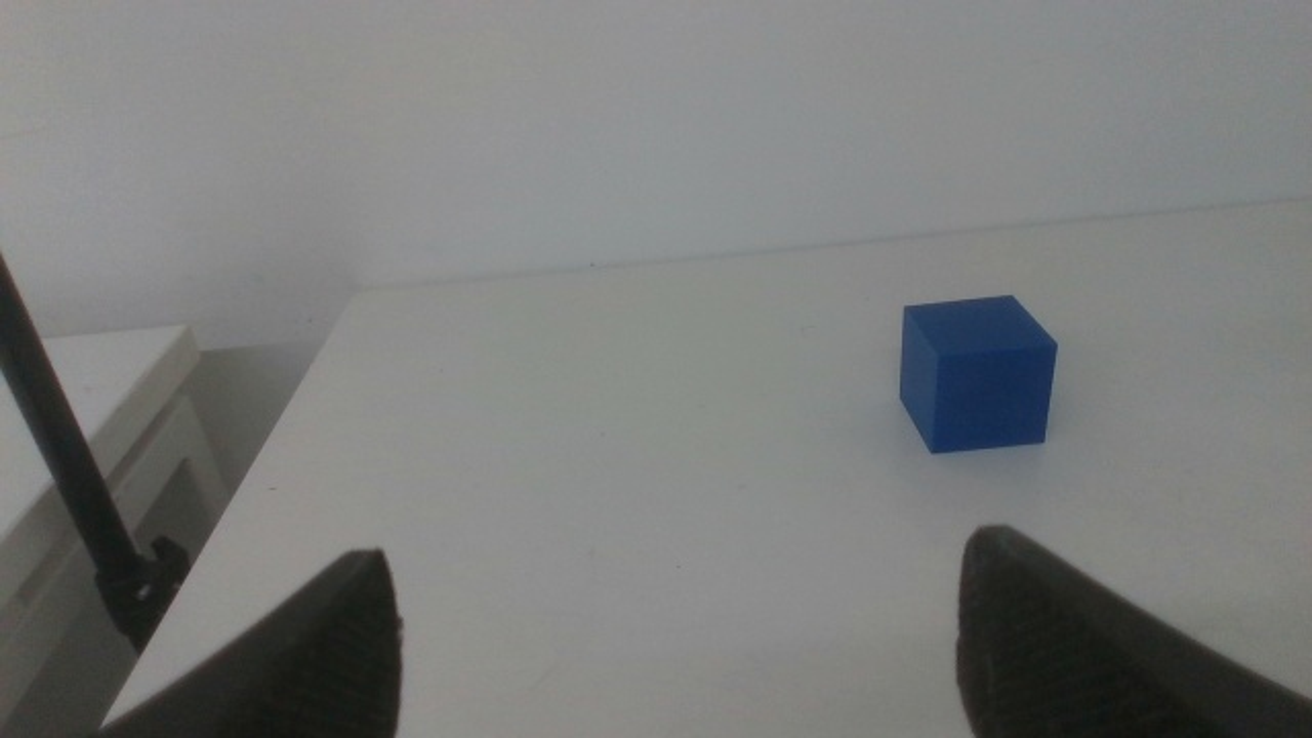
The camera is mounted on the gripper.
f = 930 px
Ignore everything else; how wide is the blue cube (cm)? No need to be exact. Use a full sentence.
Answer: For the blue cube, the width is 7 centimetres.
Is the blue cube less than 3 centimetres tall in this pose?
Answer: no
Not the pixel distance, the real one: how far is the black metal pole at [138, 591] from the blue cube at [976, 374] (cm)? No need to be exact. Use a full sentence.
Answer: The Euclidean distance from the black metal pole at [138, 591] to the blue cube at [976, 374] measures 41 centimetres.
